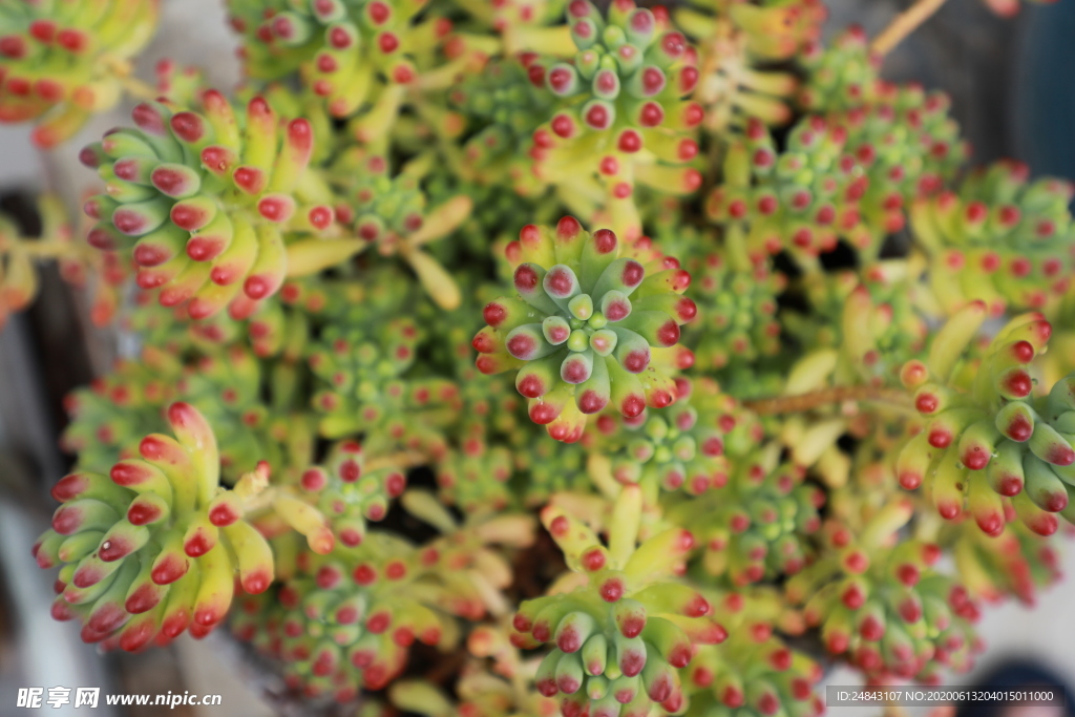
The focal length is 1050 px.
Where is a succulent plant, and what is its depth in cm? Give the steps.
Pixel: (155, 541)
Edge pixels: (57, 618), (264, 463)
Apparent size = sqrt((264 - 57)^2 + (618 - 463)^2) = 259 px
Real size ≈ 4.1 cm
Distance = focal length * real size / apparent size = 1050 * 4.1 / 259 = 16.6 cm
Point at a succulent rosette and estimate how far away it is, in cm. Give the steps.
Pixel: (208, 203)
Edge pixels: (83, 162), (330, 224)
Apparent size = sqrt((330 - 83)^2 + (224 - 162)^2) = 255 px
Real size ≈ 4.2 cm
Distance = focal length * real size / apparent size = 1050 * 4.2 / 255 = 17.3 cm
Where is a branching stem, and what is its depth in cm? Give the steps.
Pixel: (826, 399)
Edge pixels: (745, 405), (906, 395)
Apparent size = sqrt((906 - 745)^2 + (405 - 395)^2) = 161 px
Real size ≈ 3.0 cm
Distance = focal length * real size / apparent size = 1050 * 3.0 / 161 = 19.6 cm
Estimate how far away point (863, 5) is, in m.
0.273
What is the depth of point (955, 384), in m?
0.180
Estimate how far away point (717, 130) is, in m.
0.220
